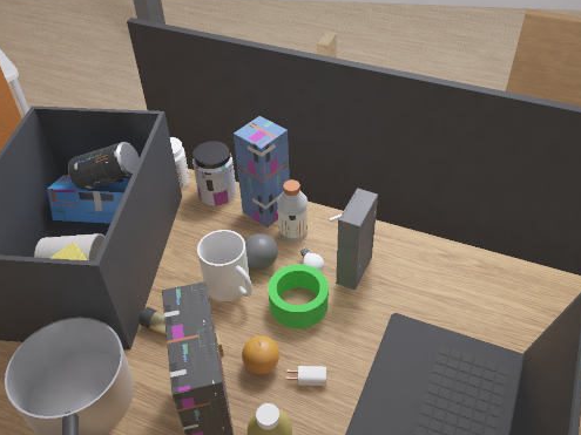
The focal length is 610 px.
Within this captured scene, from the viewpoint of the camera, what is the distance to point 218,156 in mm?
1215

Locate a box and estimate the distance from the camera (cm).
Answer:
(262, 168), 112.1 cm

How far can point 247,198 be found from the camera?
4.010ft

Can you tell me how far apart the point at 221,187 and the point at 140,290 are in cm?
28.2

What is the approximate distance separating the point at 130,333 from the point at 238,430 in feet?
0.826

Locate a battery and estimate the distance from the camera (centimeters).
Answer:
(153,320), 104.6 centimeters

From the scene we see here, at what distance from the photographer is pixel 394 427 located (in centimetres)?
91.8

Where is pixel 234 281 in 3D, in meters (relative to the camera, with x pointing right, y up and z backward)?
(-0.099, -0.113, -1.076)

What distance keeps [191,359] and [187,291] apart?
109 mm

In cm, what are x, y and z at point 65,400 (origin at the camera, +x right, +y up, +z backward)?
(-35.6, -28.9, -97.5)

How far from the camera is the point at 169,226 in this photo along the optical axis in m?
1.226

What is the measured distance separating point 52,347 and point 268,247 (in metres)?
0.396

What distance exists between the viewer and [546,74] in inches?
92.81

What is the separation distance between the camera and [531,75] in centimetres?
238.5

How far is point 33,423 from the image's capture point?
0.885 m

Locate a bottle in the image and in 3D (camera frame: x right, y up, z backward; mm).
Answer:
(292, 213), at (4, 7, -1145)

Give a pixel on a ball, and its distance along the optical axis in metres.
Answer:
(261, 251), 1.112 metres

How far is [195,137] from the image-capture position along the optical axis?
159.8 cm
